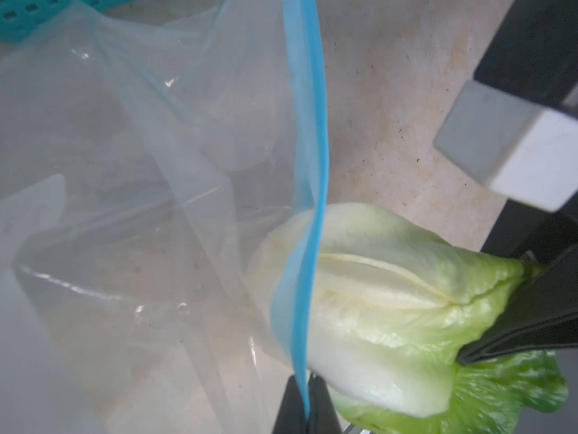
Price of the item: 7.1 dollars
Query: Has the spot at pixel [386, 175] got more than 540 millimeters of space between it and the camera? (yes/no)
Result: No
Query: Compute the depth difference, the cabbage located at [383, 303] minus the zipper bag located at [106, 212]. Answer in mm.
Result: -84 millimeters
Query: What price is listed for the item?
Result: 7.1 dollars
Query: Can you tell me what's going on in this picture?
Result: A dark gripper is holding a pale green leafy vegetable next to the blue-edged opening of a clear plastic bag.
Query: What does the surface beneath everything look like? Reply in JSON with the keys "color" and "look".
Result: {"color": "beige", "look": "mottled with small dark specks"}
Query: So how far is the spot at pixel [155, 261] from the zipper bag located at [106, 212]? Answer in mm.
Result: 43 millimeters
